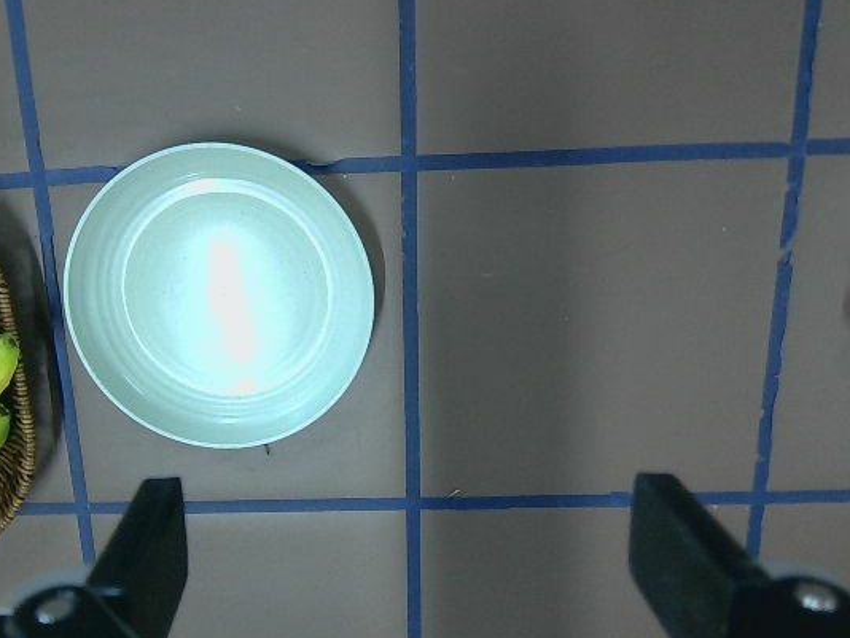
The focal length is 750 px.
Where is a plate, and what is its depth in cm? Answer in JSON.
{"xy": [220, 295], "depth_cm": 48.5}
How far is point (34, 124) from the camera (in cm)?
46.8
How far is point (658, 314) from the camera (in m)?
0.48
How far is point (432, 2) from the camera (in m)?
0.44
